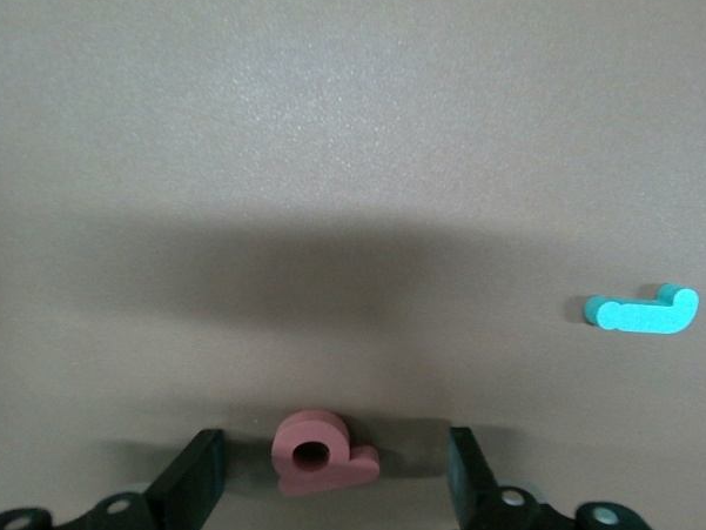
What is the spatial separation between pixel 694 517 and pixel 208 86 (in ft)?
0.717

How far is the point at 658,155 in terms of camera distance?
138 millimetres

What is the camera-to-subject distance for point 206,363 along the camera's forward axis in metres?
0.142

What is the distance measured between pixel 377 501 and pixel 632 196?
130 mm

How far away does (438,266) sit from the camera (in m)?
0.141

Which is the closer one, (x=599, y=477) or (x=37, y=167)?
(x=37, y=167)

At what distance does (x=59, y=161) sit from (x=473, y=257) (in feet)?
0.408

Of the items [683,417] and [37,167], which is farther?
[683,417]

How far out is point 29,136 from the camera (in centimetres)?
12.9

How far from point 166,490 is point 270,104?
0.352 feet

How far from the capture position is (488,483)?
116 millimetres

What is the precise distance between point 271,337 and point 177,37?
3.54 inches

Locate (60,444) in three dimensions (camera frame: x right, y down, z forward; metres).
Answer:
(-0.092, 0.057, 0.144)

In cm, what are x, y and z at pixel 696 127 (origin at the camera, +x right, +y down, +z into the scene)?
(10.6, -4.2, 13.7)

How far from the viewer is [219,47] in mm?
127

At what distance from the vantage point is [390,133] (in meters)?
0.133

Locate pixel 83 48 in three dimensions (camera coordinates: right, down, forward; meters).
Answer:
(-0.074, -0.059, 0.126)

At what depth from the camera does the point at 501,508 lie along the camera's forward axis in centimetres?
10.3

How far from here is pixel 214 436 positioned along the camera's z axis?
145mm

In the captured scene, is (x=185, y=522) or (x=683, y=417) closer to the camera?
(x=185, y=522)

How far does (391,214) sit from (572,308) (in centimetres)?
6.7
